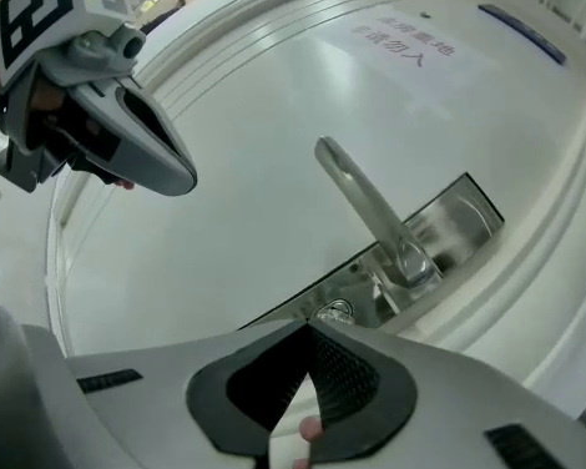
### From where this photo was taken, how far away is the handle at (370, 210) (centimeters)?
About 11.8 centimeters from the camera.

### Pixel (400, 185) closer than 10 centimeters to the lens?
no

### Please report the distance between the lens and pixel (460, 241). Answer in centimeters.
14.2 centimeters from the camera.

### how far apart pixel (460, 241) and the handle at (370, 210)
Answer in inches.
It's about 4.5 inches.

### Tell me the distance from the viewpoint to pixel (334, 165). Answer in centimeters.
Its depth is about 13.2 centimeters.

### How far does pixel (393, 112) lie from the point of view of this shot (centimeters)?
I'd estimate 19.0 centimeters.

